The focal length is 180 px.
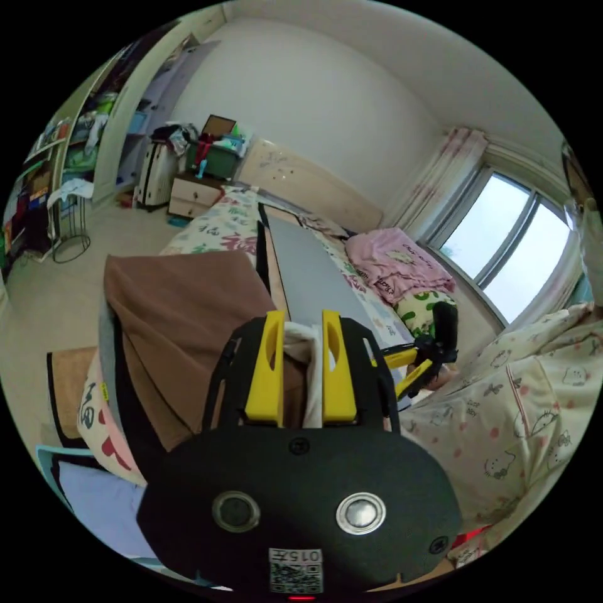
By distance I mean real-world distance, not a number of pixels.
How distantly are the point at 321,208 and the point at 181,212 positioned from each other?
5.318 feet

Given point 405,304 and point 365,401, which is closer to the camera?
point 365,401

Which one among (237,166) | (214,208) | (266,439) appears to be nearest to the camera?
(266,439)

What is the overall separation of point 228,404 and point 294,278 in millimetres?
675

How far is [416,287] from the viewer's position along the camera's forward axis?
1127 mm

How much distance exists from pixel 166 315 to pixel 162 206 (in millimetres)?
2103

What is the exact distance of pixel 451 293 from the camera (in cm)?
117.7

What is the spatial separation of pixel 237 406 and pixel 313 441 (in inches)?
1.31

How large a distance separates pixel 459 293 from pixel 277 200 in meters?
2.158

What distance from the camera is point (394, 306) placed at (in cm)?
116.4

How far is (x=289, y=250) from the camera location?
0.923 m

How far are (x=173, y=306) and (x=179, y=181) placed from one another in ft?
5.401

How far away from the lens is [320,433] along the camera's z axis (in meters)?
0.049

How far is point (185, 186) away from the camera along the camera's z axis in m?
1.130

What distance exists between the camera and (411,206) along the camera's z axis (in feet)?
5.614

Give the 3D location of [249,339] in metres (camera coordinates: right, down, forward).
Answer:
(-0.029, 0.018, 0.092)

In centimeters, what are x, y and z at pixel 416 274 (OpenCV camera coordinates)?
(84.5, -24.7, 114.5)

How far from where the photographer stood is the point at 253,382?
2.79 inches

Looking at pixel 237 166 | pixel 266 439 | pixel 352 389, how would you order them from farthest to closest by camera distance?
1. pixel 237 166
2. pixel 352 389
3. pixel 266 439

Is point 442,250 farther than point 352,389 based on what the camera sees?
Yes

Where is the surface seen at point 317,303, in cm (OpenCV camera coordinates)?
(5.5, -1.6, 66.9)

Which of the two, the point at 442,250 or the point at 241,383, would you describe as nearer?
the point at 241,383

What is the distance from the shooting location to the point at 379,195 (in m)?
2.057
